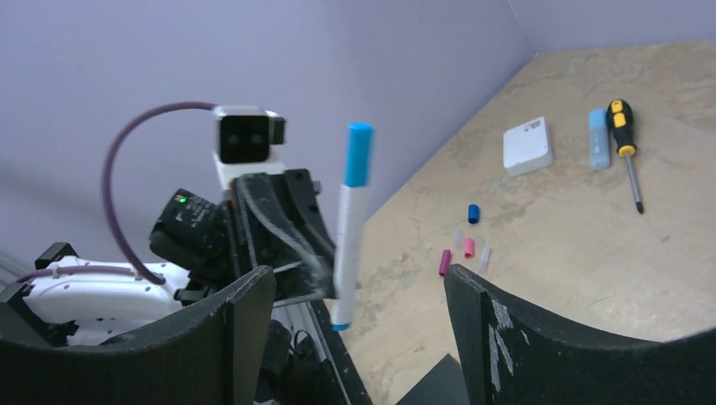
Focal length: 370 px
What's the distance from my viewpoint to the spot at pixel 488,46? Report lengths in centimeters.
Roughly 78.7 cm.
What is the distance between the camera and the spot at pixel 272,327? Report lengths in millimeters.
The depth is 504 mm.
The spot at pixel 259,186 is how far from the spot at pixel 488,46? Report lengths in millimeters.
They're about 707 mm apart.
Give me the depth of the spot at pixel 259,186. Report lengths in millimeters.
It's about 266 mm away.
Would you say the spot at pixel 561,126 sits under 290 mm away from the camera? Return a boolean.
False
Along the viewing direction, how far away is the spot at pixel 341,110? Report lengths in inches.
It's roughly 28.3 in from the lens.
